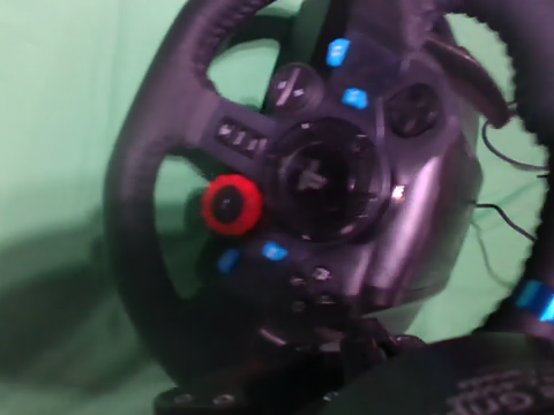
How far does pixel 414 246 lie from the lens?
29.3 cm

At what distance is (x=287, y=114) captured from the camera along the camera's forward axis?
29.9 cm

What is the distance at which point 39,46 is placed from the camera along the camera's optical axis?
1.208ft

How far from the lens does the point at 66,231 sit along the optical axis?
1.295 feet

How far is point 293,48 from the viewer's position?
15.84 inches

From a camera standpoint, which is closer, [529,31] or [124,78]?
[529,31]

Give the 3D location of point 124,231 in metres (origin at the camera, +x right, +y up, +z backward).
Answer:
(-0.093, -0.014, -0.318)

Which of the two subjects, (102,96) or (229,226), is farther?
(102,96)

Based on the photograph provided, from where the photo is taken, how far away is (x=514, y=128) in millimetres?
540

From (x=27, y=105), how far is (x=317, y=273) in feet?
0.801

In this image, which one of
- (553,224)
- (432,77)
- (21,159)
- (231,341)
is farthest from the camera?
(21,159)

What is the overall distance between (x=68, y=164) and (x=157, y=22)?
0.412ft

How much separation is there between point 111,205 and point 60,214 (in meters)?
0.093

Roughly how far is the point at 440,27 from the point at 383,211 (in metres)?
0.106

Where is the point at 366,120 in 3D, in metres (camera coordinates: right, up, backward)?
(0.048, 0.047, -0.282)

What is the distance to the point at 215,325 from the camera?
0.974 feet

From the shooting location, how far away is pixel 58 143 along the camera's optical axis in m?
0.383

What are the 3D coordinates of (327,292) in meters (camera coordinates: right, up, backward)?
(0.027, -0.045, -0.278)

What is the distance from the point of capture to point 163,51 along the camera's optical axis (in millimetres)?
315

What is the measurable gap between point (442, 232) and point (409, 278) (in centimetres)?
6.6

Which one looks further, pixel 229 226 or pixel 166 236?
pixel 166 236

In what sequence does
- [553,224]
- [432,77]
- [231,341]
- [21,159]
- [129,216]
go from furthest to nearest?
[21,159], [129,216], [231,341], [432,77], [553,224]

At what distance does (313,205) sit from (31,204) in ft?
0.731
